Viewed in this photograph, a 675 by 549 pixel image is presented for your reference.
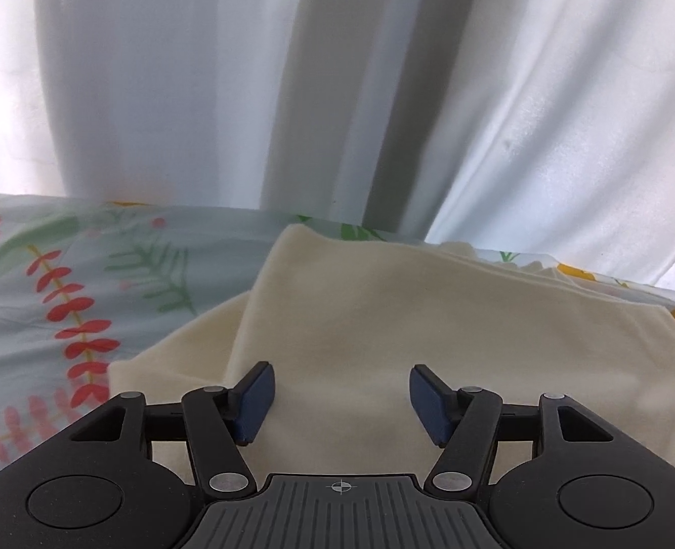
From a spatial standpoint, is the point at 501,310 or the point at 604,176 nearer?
the point at 501,310

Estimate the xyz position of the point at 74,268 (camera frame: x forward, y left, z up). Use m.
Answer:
(0.200, 0.168, 0.005)

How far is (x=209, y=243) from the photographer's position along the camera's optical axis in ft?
0.780

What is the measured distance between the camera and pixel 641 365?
0.220m

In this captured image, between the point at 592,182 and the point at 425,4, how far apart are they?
8.43 inches

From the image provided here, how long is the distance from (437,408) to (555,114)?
0.246m

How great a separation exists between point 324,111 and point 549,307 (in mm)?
203

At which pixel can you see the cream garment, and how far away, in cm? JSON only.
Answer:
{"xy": [389, 311], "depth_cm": 19.2}

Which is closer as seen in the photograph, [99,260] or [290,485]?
[290,485]

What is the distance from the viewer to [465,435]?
2.97 inches

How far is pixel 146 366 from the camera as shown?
14.8 centimetres

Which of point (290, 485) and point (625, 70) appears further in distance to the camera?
point (625, 70)

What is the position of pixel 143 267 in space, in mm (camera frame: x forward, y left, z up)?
(214, 120, 5)

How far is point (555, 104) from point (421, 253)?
0.523 feet

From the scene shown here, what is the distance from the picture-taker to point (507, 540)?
43 millimetres

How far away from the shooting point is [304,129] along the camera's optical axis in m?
0.239

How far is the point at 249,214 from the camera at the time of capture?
27.1 centimetres

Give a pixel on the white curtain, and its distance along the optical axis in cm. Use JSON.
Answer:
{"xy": [217, 78], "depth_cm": 22.2}

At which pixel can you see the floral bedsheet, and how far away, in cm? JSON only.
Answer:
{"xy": [35, 301], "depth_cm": 17.8}

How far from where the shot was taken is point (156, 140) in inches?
9.63
